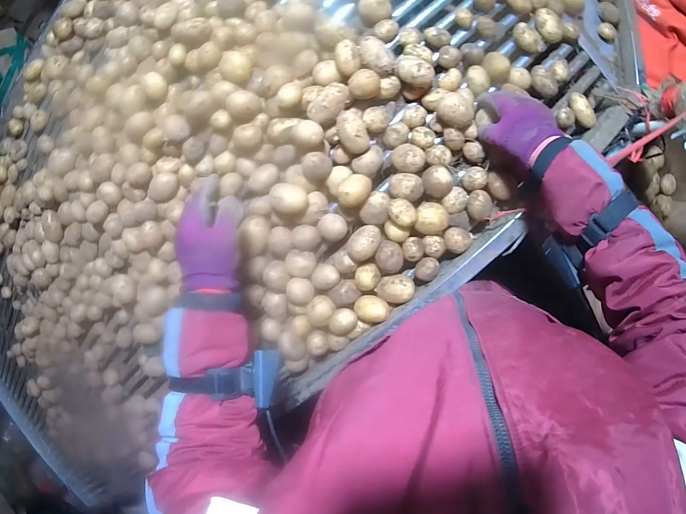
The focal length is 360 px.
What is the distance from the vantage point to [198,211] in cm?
38.7

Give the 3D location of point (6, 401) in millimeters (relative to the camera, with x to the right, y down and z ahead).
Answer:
(-1263, 560, 810)

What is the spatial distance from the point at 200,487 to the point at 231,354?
0.486 ft

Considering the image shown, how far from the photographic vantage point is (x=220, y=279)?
376mm

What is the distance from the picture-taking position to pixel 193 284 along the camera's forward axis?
36.9 cm

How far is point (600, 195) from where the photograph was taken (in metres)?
0.281

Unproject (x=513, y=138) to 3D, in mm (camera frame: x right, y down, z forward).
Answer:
(205, -139, 370)

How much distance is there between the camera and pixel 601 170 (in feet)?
0.940

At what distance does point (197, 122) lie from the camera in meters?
0.467

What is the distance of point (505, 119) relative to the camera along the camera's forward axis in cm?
38.3

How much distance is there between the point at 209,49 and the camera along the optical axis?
0.432 m

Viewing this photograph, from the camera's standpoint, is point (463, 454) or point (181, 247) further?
point (181, 247)

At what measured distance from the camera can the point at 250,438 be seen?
13.27 inches

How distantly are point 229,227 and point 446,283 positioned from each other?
294 mm

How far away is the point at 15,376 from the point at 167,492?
1146 mm

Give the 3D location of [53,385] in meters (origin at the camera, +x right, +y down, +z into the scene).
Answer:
(-0.809, 0.369, 0.713)

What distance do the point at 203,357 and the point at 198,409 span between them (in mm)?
58

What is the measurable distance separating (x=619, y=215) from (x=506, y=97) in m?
0.208

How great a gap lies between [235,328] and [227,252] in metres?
0.086
